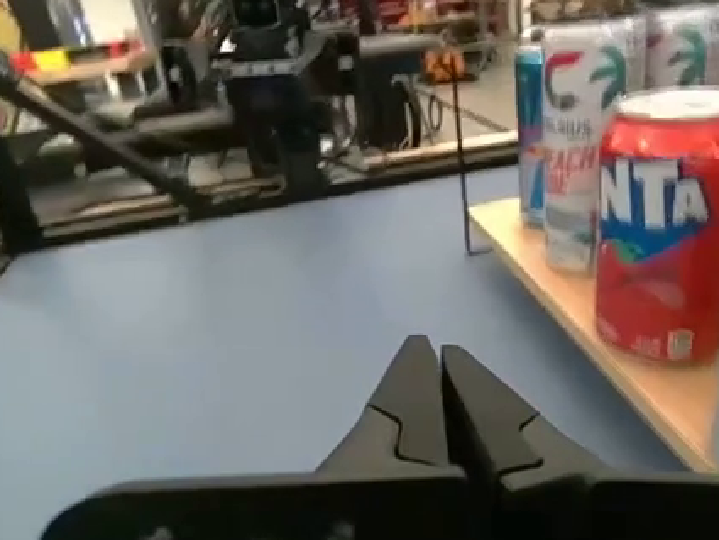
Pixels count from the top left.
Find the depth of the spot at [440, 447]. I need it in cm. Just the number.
6.6
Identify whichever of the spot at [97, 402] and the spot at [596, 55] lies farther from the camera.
spot at [97, 402]
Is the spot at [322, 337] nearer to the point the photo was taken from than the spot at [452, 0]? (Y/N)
Y
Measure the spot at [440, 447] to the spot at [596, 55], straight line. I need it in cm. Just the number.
29.1
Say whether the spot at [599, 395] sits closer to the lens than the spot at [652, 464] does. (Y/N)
N
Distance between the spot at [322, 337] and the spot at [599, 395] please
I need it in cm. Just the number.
19.7
